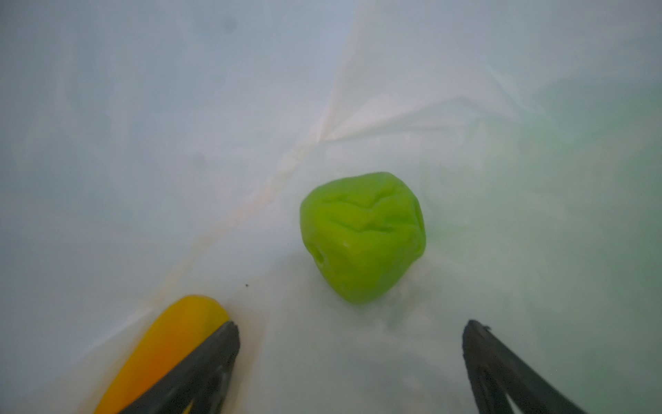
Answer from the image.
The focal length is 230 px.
**To slide the green fruit located at (362, 216) away from the long yellow-orange fruit located at (194, 316), which way do I push it, right or left, from the camera's view?**
right

**A bar sliding in from the right side of the image would reach which one last, the green fruit located at (362, 216) or the long yellow-orange fruit located at (194, 316)?**
the long yellow-orange fruit

